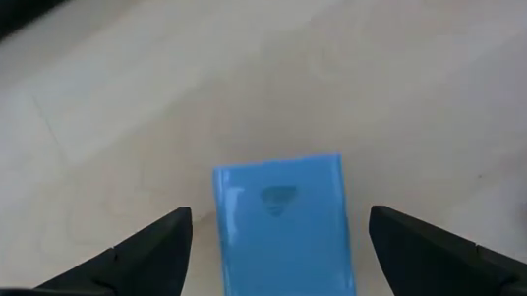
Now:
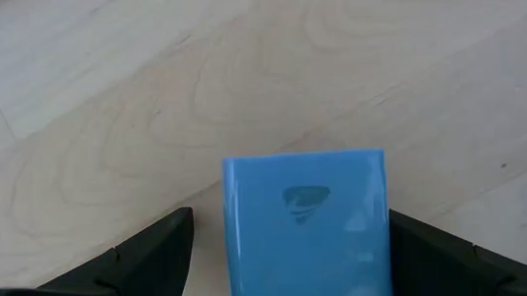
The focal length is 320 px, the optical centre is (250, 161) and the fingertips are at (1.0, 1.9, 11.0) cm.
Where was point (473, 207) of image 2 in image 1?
[455, 216]
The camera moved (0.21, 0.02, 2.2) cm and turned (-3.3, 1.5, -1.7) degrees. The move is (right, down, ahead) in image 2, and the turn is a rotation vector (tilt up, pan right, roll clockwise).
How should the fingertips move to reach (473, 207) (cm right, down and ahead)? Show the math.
In image 1: (455, 216)
Lens distortion: small
Corrected for the turn = (455, 216) rotated by (3.3, -1.5, 1.7) degrees = (440, 202)
Disparity in x = 440 - 473 = -33 px
Pixels from centre = 440 - 250 = 190 px
Depth = (focal length × move right - pixels from centre × move ahead) / disparity = (320 × 0.21 - 190 × 2.2) / (-33) = (67.2 - 418) / (-33) = -350.8 / (-33) = 10.6 cm
Right of the camera = (x - centre x) × depth / focal length = (473 - 250) × 10.6 / 320 = 7.4 cm
Down from the camera = (y - centre y) × depth / focal length = (207 - 161) × 10.6 / 320 = 1.5 cm
From the fingertips = (right, down, depth) - fingertips = (7.4, 1.5, 10.6) - (1.0, 1.9, 11.0) = (6.4, -0.4, -0.4) cm
Between the fingers? no
